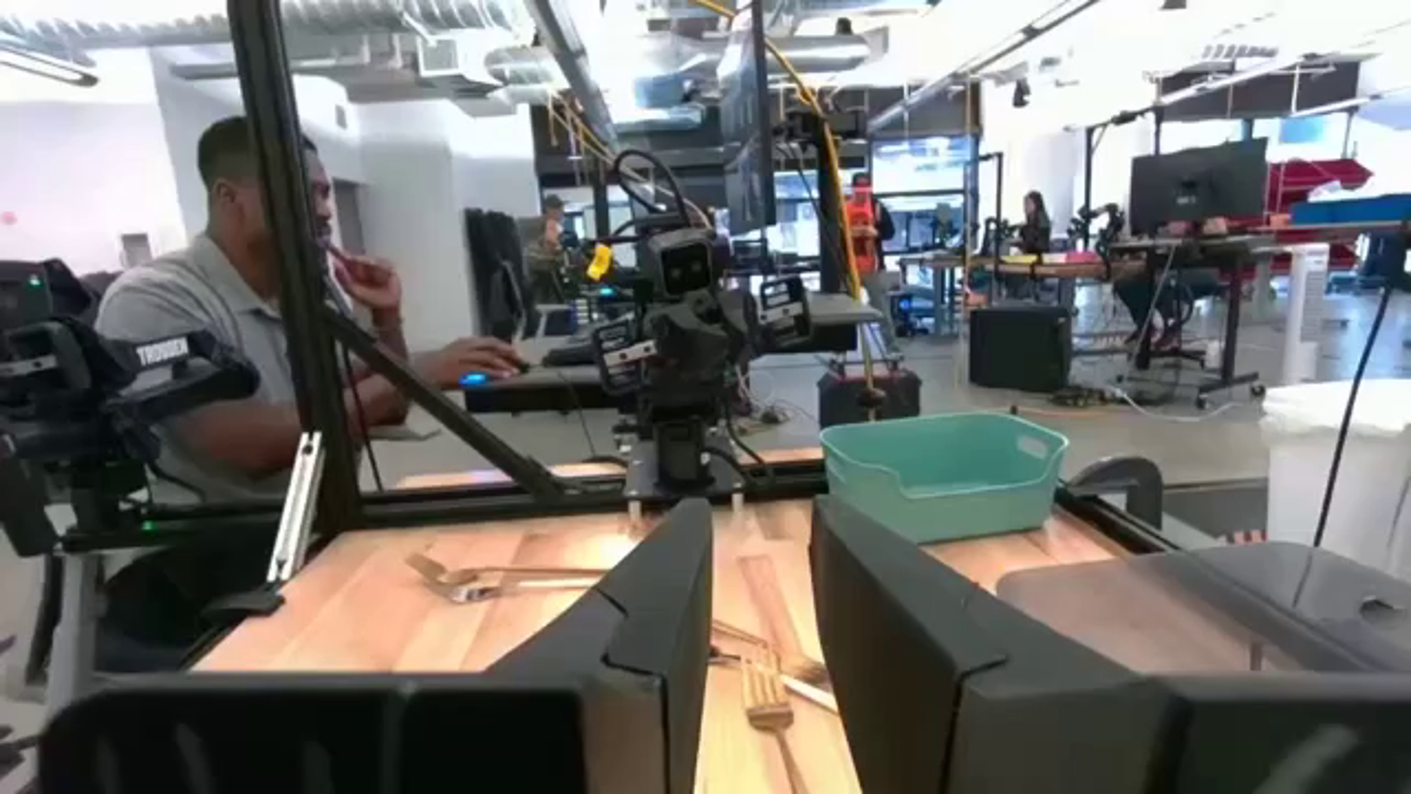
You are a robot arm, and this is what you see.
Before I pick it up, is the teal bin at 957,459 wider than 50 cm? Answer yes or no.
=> No.
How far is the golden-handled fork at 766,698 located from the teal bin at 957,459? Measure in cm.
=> ~40.3 cm
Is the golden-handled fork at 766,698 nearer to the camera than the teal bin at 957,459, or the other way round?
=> The golden-handled fork, it seems.
